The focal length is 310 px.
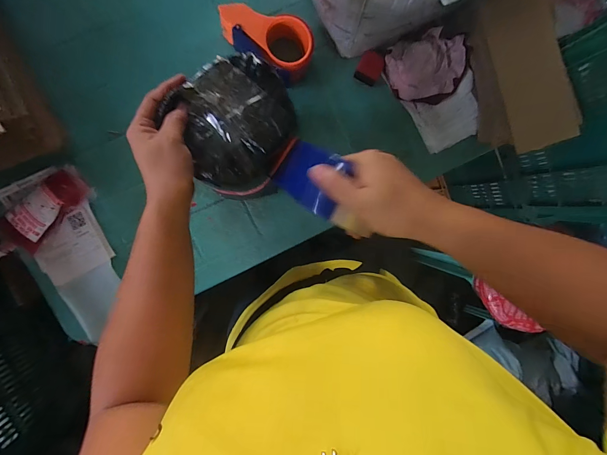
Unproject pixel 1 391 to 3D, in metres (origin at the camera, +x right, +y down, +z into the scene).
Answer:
(-0.540, 0.294, 0.550)

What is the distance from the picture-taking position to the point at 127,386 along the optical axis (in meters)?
0.280

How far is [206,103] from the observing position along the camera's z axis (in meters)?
0.330

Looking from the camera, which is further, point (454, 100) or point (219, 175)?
point (454, 100)

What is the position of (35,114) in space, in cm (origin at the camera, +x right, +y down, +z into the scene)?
(-41.7, -17.6, 47.9)

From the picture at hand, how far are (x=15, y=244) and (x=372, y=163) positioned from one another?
0.583 meters

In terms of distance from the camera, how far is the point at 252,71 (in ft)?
1.094

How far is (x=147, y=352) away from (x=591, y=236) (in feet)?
4.454

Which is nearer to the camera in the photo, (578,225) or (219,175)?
(219,175)

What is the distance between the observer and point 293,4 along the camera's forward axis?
56.1 centimetres

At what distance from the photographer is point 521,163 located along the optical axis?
72.6cm

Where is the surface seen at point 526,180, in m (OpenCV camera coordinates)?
(0.532, -0.113, 0.734)

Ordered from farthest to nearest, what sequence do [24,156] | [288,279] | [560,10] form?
[560,10], [24,156], [288,279]

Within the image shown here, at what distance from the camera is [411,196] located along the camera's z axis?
256mm

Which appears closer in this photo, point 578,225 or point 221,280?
point 221,280

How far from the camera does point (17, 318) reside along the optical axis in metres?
0.623

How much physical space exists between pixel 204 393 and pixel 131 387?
133mm

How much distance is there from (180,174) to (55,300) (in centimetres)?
41.9

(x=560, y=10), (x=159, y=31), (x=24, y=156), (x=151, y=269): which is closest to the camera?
(x=151, y=269)

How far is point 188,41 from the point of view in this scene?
56.9 centimetres

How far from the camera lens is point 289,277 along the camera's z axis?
446mm

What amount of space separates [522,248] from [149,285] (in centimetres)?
34.2

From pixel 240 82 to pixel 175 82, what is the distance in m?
0.069
